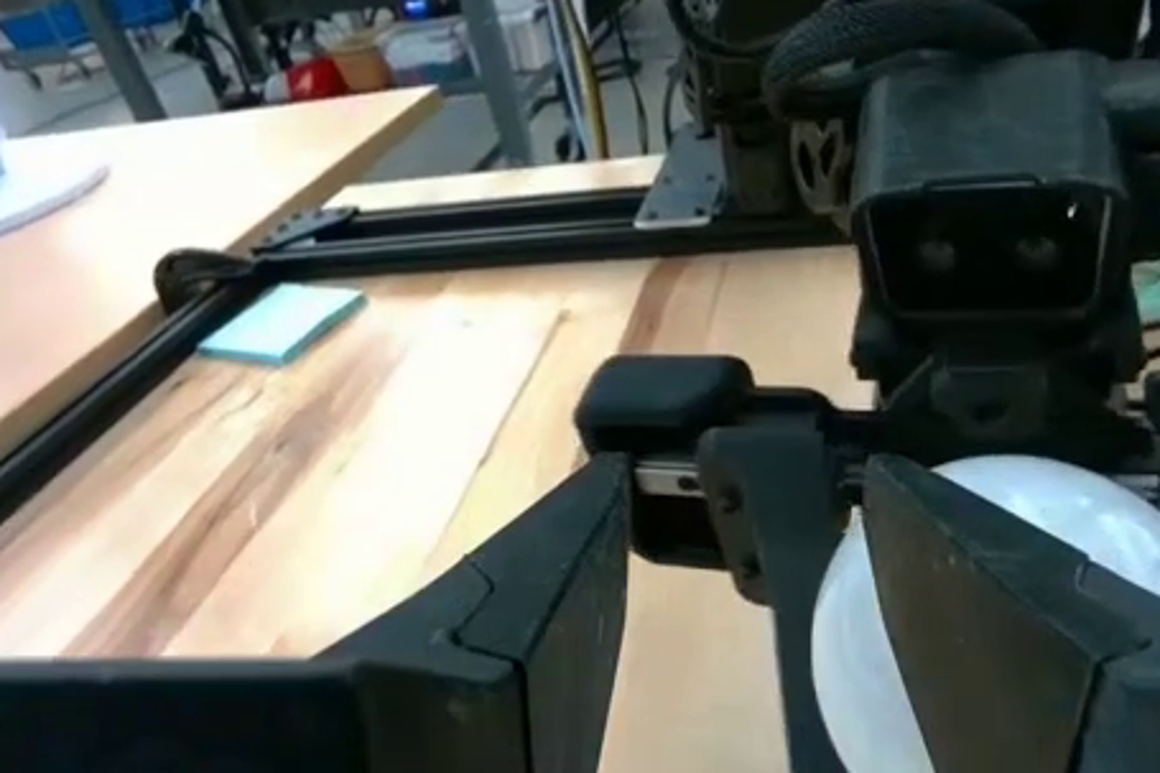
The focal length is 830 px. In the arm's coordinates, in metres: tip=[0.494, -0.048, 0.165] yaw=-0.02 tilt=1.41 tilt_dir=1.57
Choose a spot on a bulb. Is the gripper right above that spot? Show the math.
Bulb: pixel (1056, 493)
Where the gripper would land: (781, 765)
Offset right in the picture ≈ 0.045 m
Offset up in the picture ≈ 0.011 m
Picture right, in the arm's axes = (cos(yaw), sin(yaw)) = (cos(-0.02), sin(-0.02)) = (1.000, -0.020)
Picture up, in the arm's axes = (-sin(yaw), cos(yaw)) = (0.020, 1.000)
Move = offset right * picture right + offset up * picture up = 0.045 * (1.000, -0.020) + 0.011 * (0.020, 1.000) = (0.045, 0.010) m
New position = tip + move = (0.494, -0.048) + (0.045, 0.010) = (0.539, -0.038) m
Length of the move = sqrt(0.045^2 + 0.010^2) = 0.046 m
Lined up (within 0.02 m)? 0.046 >= 0.02, so no
